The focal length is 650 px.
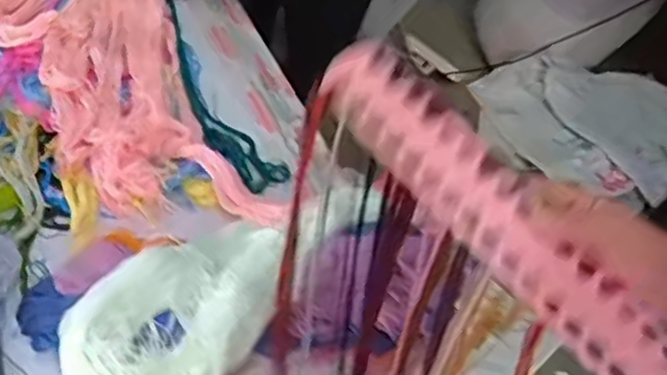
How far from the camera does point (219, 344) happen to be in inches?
25.74

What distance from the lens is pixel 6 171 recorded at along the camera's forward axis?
752 millimetres

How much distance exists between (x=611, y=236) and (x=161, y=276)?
43.7cm

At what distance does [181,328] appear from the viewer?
66.5cm

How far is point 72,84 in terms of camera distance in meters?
0.829

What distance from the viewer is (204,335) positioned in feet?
2.147

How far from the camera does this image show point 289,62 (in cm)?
156.0

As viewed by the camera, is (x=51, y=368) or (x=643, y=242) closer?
(x=643, y=242)

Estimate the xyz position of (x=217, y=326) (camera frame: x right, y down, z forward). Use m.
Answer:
(-0.120, 0.142, 0.655)

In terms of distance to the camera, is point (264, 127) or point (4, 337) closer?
point (4, 337)

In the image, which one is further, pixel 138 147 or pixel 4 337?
pixel 138 147

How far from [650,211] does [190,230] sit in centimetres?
124.3

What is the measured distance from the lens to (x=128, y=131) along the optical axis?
2.685 feet

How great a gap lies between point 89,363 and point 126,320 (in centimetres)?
5.6

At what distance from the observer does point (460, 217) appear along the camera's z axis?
378 millimetres

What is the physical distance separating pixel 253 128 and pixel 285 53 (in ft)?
2.184

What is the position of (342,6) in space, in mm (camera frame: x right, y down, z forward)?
(13, -376, 1393)

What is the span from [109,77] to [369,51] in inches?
22.18

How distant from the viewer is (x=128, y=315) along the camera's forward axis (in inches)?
25.35

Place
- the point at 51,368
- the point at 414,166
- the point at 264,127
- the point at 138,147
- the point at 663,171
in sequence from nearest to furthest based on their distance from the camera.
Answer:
the point at 414,166 → the point at 51,368 → the point at 138,147 → the point at 264,127 → the point at 663,171

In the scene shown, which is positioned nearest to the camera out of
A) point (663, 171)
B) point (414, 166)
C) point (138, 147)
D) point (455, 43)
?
point (414, 166)

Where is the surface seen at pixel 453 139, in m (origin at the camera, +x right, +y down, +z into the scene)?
(0.071, -0.029, 0.410)

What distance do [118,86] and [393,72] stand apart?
1.842 ft
